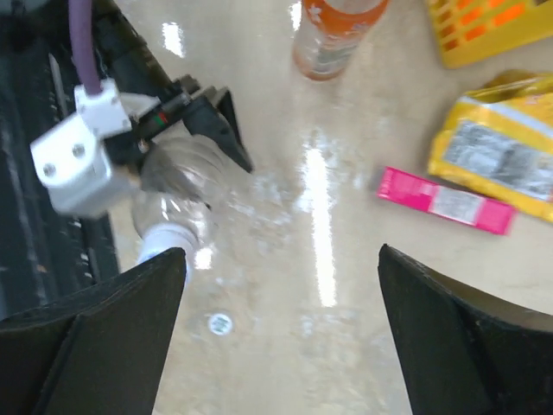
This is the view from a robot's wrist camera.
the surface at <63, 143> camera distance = 177 mm
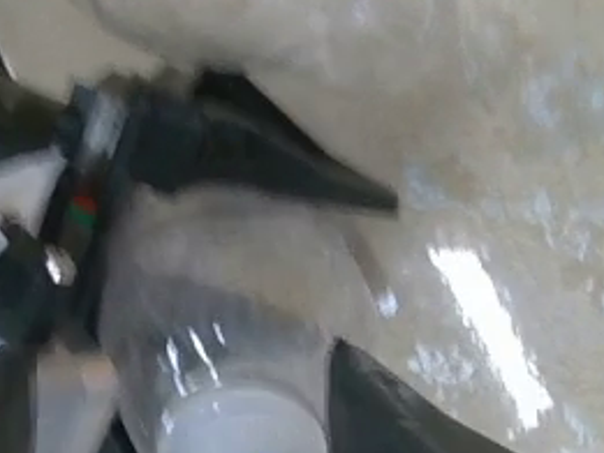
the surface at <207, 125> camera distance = 216 mm
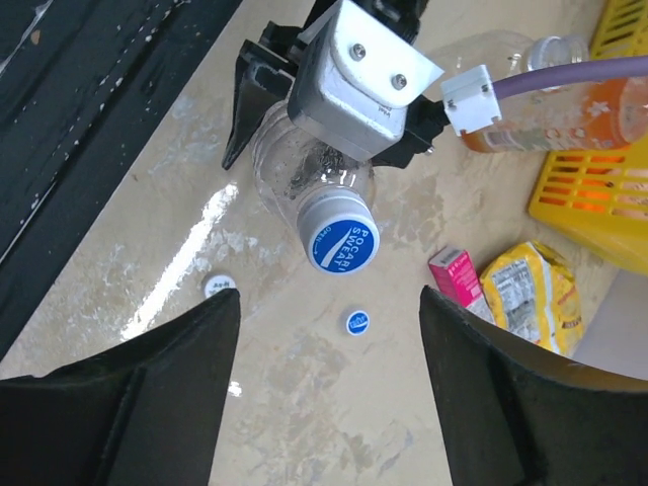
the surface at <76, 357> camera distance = 336 mm
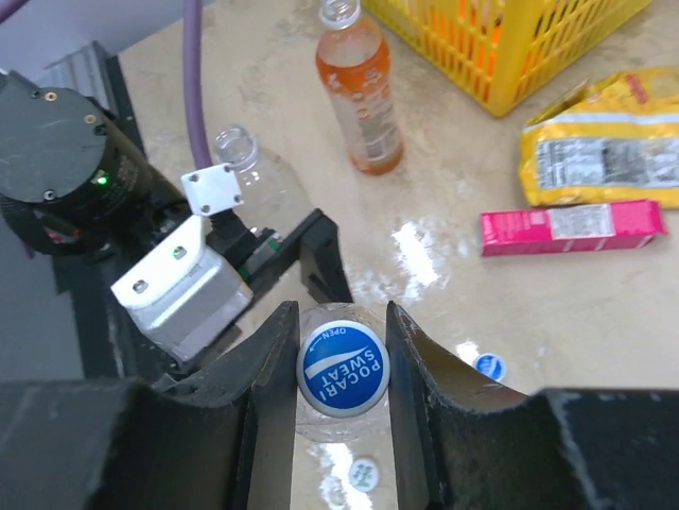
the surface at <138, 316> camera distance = 159 mm
